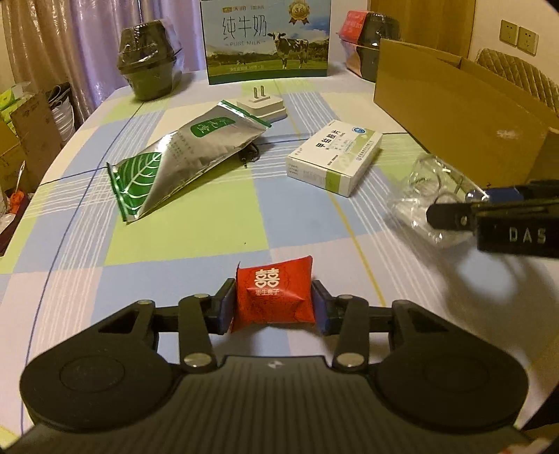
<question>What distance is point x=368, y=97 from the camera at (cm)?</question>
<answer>I'd estimate 44.6cm.</answer>
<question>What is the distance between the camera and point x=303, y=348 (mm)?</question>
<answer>Approximately 147mm.</answer>
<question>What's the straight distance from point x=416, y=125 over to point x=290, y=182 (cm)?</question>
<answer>About 22.1cm apart.</answer>
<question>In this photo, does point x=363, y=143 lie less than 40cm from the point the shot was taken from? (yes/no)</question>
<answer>Yes.</answer>
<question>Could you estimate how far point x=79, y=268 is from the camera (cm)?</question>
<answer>Roughly 18.7cm.</answer>
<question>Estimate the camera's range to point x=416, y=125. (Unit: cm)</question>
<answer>About 31.8cm.</answer>
